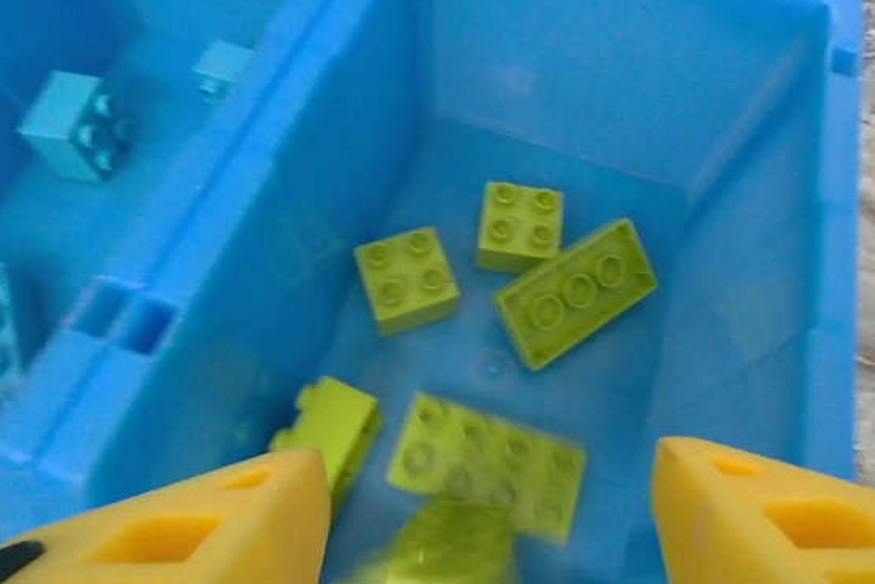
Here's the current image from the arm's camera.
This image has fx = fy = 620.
the lime brick @ [584, 287]_width - 0.032 m
Distance (the light blue brick @ [75, 128], the lime brick @ [584, 287]) - 0.208 m
the light blue brick @ [75, 128] camera depth - 0.240 m
